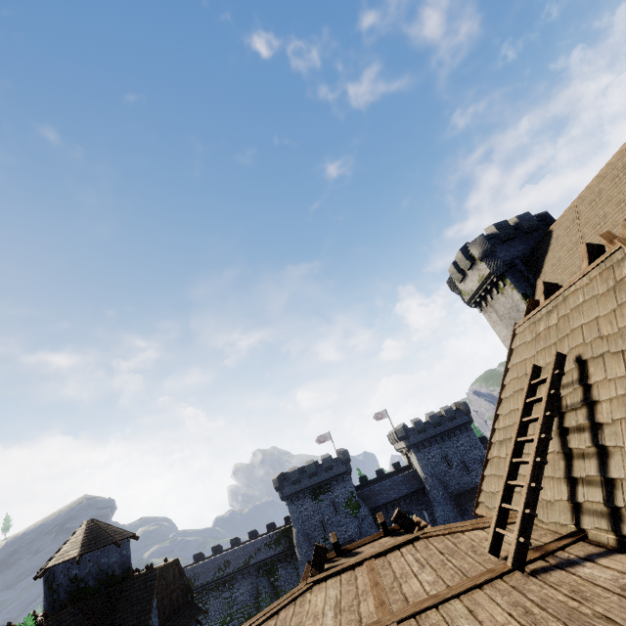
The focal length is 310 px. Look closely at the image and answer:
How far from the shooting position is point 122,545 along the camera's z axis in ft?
81.3

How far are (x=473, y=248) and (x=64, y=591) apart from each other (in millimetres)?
40069

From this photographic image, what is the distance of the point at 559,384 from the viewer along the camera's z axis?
4633 millimetres

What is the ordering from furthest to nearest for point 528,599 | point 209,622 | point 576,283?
point 209,622, point 576,283, point 528,599

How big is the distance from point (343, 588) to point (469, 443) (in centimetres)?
4876

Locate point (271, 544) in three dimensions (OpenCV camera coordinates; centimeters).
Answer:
(-599, 3333, 4509)

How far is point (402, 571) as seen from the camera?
5.25m

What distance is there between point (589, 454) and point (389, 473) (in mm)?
53530

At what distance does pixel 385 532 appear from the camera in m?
7.48

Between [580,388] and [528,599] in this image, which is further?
[580,388]

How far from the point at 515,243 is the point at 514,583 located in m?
28.7

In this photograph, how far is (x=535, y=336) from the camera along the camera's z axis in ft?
19.9

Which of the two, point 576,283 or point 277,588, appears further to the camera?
point 277,588

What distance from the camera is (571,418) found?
15.3 feet

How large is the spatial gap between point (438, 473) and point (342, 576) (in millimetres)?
46154

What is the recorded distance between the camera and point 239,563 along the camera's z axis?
146ft

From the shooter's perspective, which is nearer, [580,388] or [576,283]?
[580,388]

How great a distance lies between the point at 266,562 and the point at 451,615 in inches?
2079

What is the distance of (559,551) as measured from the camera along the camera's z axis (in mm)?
3945

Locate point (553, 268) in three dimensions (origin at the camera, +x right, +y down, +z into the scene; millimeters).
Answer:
(17238, -3195, 22469)

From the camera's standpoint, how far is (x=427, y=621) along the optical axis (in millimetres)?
3598

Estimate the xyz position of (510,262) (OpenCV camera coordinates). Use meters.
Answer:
(16.24, -4.15, 25.80)

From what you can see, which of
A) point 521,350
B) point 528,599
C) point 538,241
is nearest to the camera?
point 528,599
